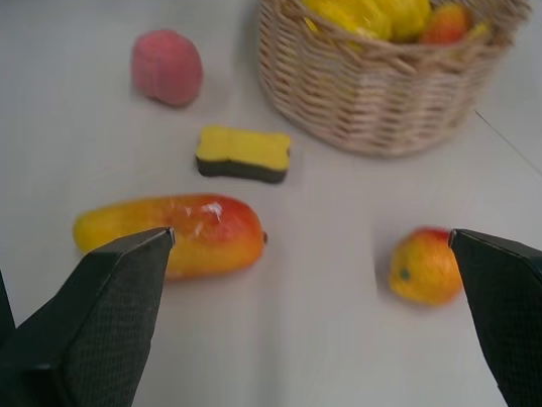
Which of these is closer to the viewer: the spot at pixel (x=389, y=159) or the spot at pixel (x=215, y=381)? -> the spot at pixel (x=215, y=381)
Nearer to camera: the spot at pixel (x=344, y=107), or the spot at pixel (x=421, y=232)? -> the spot at pixel (x=421, y=232)
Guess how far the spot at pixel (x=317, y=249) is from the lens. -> approx. 28.3 centimetres
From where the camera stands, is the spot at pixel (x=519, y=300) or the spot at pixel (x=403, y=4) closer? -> the spot at pixel (x=519, y=300)
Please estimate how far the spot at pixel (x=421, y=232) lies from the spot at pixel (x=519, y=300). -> approx. 18.2 centimetres
